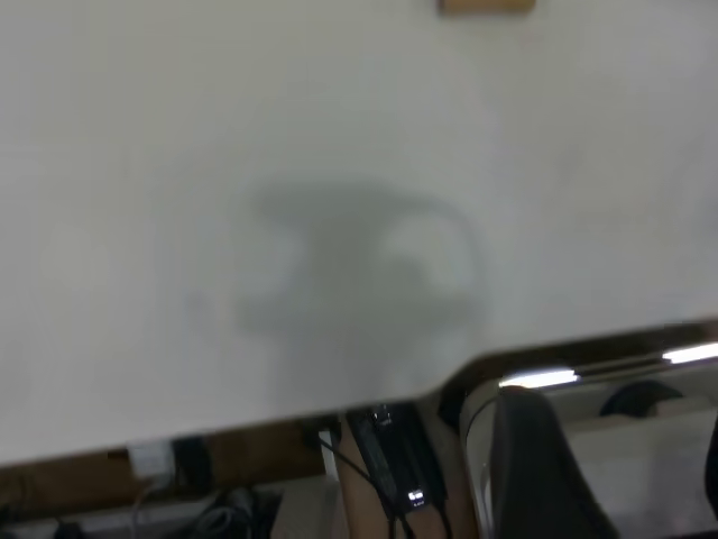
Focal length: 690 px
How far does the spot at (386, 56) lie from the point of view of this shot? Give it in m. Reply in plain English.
Judging by eye, the spot at (386, 56) is 0.489m from the camera.
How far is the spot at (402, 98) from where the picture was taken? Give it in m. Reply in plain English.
Relative to the camera, the spot at (402, 98) sits at a depth of 0.492m.
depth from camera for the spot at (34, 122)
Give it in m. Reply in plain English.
The z-distance from the camera to the spot at (34, 122) is 0.502m.
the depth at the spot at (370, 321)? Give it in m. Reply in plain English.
Judging by eye, the spot at (370, 321) is 0.509m from the camera.
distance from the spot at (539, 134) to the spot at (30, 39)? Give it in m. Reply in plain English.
In the real scene, the spot at (539, 134) and the spot at (30, 39) are separated by 0.369m, point to point.
